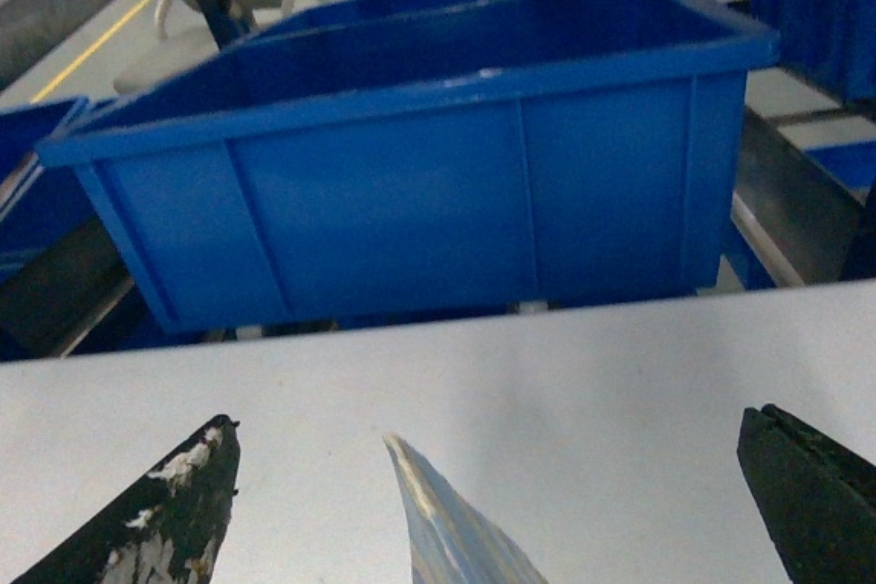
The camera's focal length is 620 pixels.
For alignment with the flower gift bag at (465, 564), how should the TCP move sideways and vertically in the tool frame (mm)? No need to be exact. left: 4 millimetres, then down: 41 millimetres
